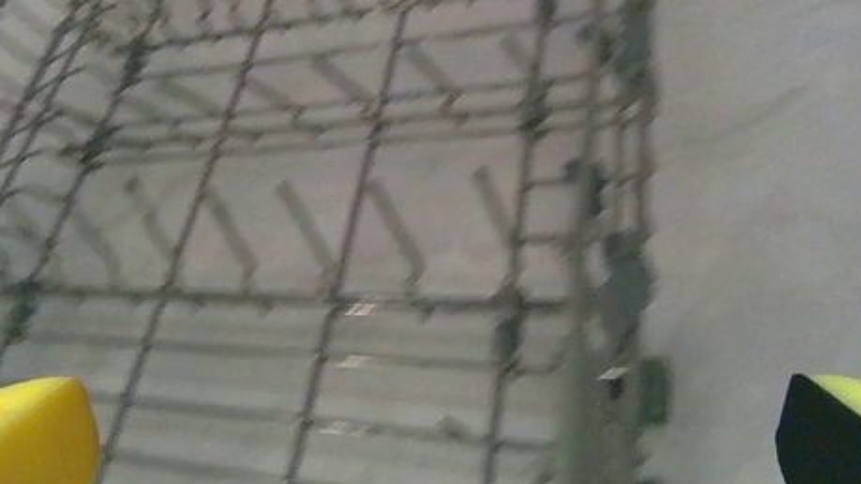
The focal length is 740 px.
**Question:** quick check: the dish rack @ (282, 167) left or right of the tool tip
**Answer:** left

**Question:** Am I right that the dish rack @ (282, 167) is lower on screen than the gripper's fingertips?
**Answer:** no

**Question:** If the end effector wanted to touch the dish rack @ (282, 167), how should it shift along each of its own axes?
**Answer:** left by 93 mm, down by 149 mm, forward by 338 mm

